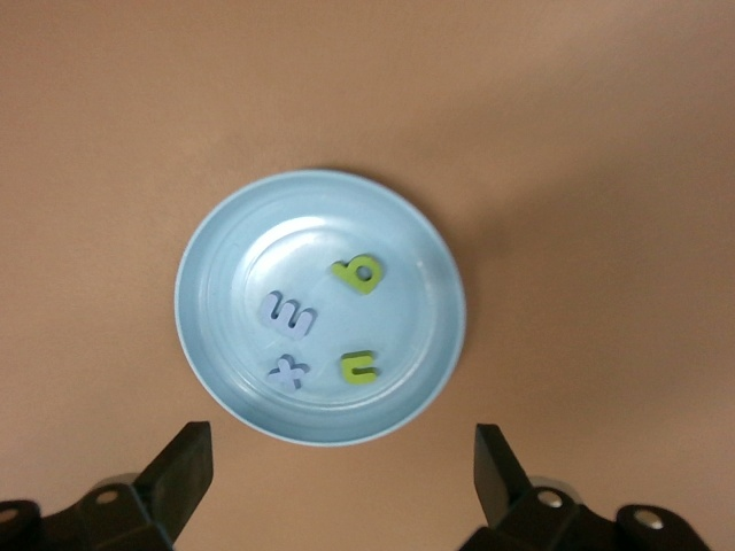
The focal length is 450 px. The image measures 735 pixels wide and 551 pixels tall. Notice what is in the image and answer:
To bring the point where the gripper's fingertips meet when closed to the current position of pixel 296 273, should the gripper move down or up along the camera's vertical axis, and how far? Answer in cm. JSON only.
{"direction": "up", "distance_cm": 6.7}

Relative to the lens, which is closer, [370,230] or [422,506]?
[370,230]

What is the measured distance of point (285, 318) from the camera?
323 millimetres

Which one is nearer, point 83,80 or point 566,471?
point 83,80

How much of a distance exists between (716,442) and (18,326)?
0.552m

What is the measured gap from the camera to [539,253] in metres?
0.310

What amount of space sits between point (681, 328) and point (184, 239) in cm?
36.6

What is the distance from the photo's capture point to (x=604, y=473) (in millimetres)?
353

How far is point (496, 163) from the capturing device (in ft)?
0.974

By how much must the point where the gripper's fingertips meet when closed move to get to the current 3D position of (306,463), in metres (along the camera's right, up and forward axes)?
(-0.044, -0.089, 0.203)

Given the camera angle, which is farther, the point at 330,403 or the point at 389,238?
the point at 330,403

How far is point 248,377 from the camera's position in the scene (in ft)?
1.111

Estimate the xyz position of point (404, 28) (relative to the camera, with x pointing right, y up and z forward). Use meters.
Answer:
(0.021, 0.159, 0.279)

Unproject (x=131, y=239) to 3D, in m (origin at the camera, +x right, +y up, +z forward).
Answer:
(-0.176, 0.030, 0.325)

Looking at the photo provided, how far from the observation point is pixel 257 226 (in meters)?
0.309

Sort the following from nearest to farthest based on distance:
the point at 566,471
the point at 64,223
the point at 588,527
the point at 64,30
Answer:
the point at 588,527
the point at 64,30
the point at 64,223
the point at 566,471

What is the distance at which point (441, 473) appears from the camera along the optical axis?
0.362m

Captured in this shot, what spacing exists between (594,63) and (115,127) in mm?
320

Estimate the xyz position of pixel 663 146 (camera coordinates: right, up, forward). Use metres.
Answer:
(0.191, 0.088, 0.288)

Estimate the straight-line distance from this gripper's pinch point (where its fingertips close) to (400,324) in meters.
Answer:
0.166

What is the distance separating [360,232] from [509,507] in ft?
0.726

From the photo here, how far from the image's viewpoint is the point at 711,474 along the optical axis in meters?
0.347

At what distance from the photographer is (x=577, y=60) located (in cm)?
27.8

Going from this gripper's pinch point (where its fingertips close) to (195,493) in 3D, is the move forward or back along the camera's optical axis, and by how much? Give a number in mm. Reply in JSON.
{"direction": "back", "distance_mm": 27}

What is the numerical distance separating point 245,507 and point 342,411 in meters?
0.137

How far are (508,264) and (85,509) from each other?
0.275 meters

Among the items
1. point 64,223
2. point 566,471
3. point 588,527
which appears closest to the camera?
point 588,527
